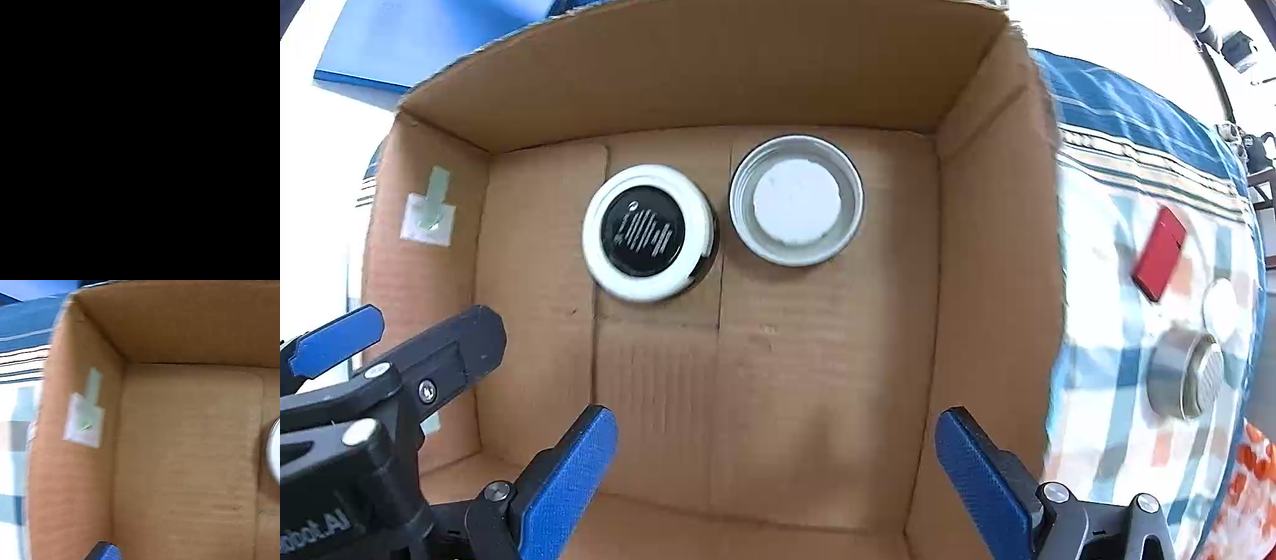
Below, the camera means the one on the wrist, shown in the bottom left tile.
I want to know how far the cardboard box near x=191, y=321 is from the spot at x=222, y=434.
94 mm
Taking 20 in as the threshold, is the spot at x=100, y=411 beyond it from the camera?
no
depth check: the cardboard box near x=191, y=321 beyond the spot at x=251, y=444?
no
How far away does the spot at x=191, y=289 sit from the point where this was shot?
159 mm
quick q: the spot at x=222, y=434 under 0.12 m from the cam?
no
